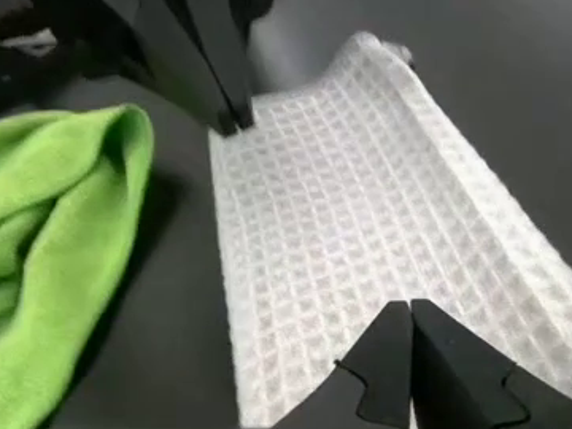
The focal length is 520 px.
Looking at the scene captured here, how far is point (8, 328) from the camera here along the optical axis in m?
0.24

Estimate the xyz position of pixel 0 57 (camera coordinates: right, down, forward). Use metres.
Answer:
(-0.099, -0.055, 0.198)

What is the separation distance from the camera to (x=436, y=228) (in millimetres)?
180

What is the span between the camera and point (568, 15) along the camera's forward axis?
240mm

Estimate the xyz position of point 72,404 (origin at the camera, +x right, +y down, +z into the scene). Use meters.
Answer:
(-0.079, 0.072, 0.203)

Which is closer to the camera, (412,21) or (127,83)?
(412,21)

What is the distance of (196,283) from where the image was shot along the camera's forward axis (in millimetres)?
221

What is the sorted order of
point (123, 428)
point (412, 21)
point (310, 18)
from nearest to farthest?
1. point (123, 428)
2. point (412, 21)
3. point (310, 18)

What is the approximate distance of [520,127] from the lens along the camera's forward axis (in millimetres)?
201

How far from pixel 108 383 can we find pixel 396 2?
275 millimetres

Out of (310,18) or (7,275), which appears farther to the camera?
(310,18)

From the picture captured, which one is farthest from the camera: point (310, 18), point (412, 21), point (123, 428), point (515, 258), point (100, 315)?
point (310, 18)

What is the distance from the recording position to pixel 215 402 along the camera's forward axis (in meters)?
0.17

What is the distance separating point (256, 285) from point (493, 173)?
0.326 ft

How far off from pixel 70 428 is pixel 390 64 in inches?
8.14

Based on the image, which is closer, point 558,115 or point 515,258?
point 515,258

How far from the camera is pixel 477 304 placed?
0.497 feet

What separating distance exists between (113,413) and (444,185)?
0.479 ft

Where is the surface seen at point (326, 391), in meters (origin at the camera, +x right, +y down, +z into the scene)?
(0.005, 0.023, 0.065)

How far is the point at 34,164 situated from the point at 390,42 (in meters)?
0.20

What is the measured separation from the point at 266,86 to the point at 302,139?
8.5 centimetres

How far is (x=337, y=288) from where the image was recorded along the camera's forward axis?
7.15 inches

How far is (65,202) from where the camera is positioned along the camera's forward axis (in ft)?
0.88
